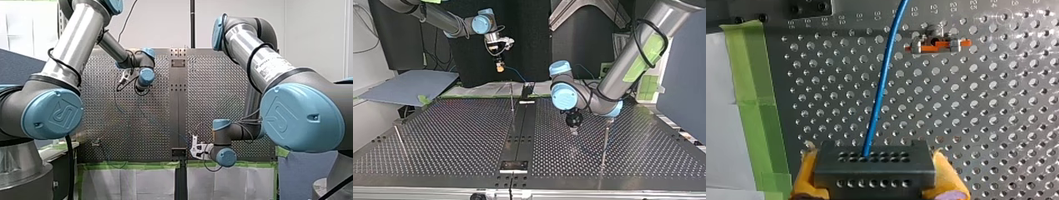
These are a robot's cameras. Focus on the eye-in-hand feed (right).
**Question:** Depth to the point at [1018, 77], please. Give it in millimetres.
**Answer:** 370 millimetres

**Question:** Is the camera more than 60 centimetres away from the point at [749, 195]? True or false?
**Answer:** false

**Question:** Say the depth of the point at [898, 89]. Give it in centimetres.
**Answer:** 39.1 centimetres

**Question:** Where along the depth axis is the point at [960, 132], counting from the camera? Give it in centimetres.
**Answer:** 39.1 centimetres

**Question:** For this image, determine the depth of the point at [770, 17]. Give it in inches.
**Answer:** 15.3 inches

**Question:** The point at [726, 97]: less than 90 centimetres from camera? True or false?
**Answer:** true

